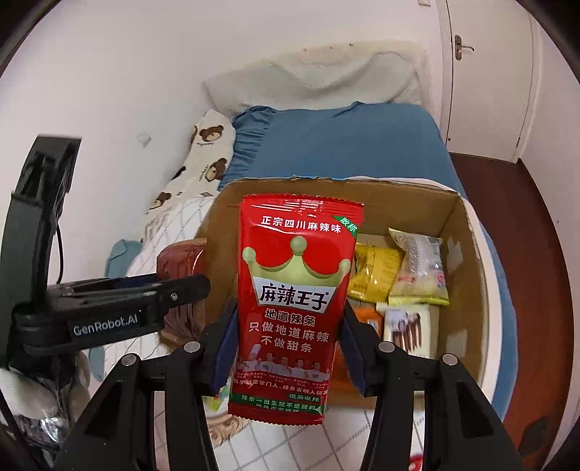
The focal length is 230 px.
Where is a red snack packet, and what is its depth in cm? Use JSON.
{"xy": [297, 242], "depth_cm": 9.4}
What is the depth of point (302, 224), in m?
0.094
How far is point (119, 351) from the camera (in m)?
0.376
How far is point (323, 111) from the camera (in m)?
1.184
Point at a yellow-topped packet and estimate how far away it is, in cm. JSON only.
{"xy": [377, 263], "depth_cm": 26.7}
